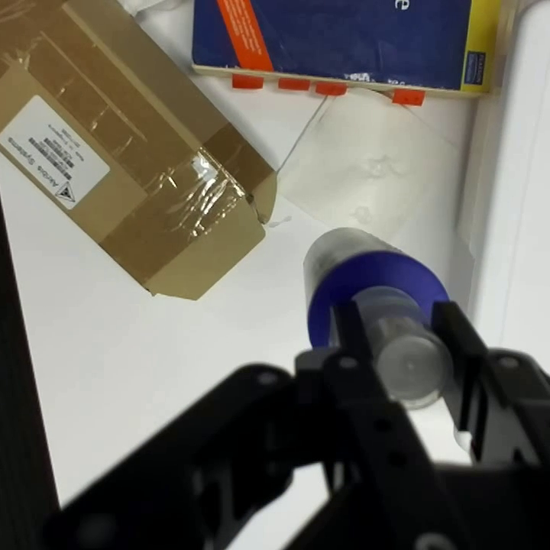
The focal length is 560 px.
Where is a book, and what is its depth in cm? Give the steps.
Position in the image: (345, 40)
Edges: (191, 53), (494, 53)
Apparent span = 494 − 191 = 303 px
True span ≈ 24.1 cm
Depth = focal length × true span / apparent span = 560 × 24.1 / 303 = 44.5 cm
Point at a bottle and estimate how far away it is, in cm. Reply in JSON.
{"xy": [367, 270], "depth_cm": 18.8}
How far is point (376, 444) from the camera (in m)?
0.092
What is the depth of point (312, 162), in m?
0.502
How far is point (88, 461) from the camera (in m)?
0.557
